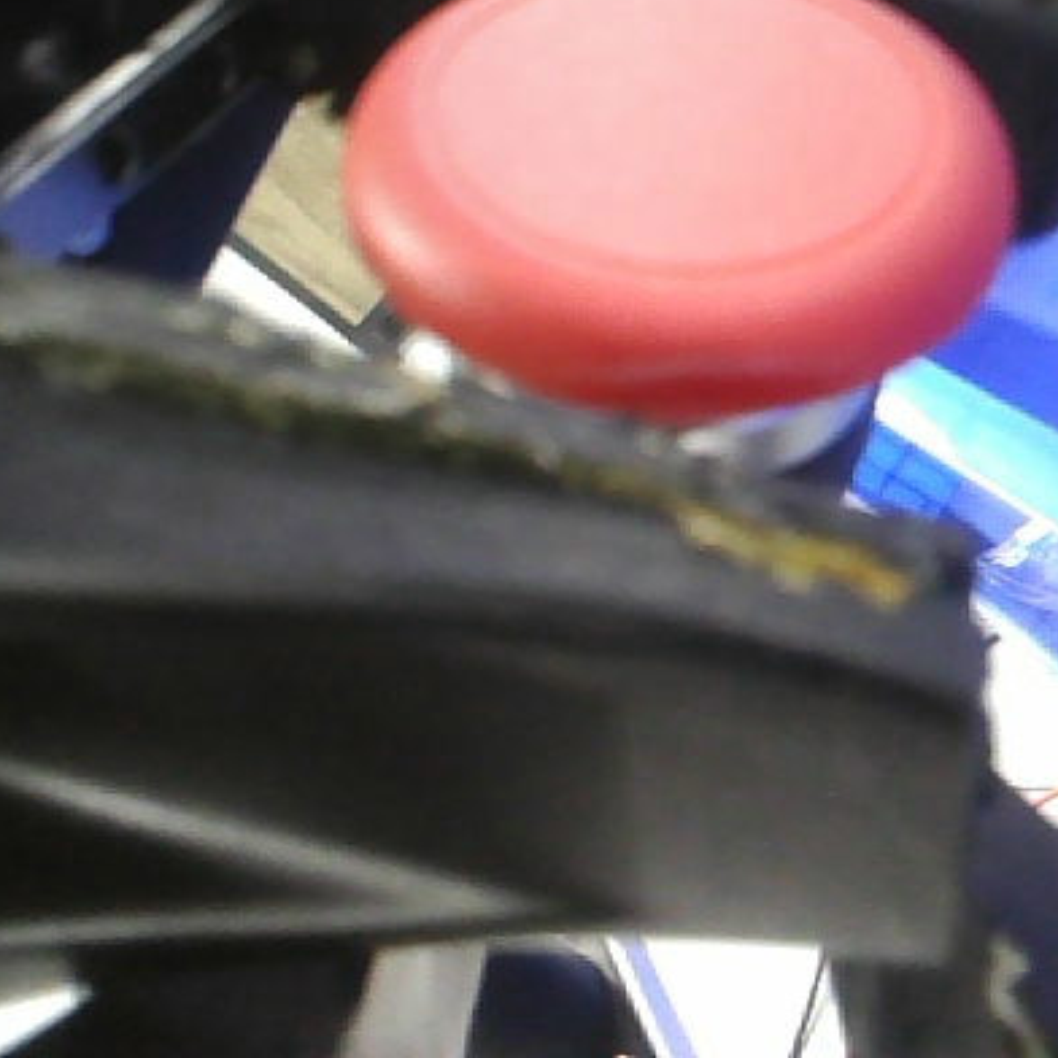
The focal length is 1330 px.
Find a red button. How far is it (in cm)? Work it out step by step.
Pixel: (684, 187)
Endpoints: (346, 187), (1013, 187)
Span in the image = 1013 - 346 = 667 px
Real span ≈ 3.8 cm
Depth = focal length * real span / span in the image = 1330 * 3.8 / 667 = 7.6 cm
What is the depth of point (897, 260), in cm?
7.1
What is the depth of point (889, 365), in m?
0.075
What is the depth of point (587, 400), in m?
0.075
